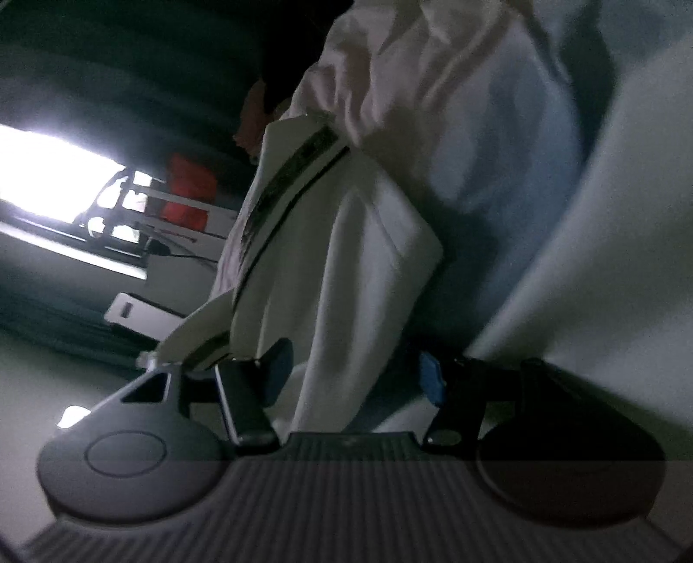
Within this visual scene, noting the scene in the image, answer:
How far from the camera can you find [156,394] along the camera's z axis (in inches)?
2.83

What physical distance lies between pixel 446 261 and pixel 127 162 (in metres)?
1.522

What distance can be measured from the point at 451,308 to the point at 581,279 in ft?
0.187

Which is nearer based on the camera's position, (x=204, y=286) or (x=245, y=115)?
(x=245, y=115)

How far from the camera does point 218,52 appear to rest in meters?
1.005

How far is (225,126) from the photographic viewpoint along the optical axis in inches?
46.98

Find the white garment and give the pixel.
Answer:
(329,277)

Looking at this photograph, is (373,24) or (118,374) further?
(118,374)

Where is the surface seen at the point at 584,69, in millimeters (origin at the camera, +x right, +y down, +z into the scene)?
(96, -86, 87)

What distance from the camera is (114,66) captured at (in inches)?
34.28

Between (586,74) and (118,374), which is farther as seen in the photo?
(118,374)

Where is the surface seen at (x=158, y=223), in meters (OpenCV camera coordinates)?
(-0.625, -0.170, 0.893)

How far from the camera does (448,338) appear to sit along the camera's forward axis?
12.6 centimetres

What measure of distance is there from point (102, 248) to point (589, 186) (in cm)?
214.6

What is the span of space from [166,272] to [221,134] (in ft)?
2.733

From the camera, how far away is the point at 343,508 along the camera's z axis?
0.130 ft

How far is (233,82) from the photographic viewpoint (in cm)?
110.0

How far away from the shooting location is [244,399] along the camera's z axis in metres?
0.070
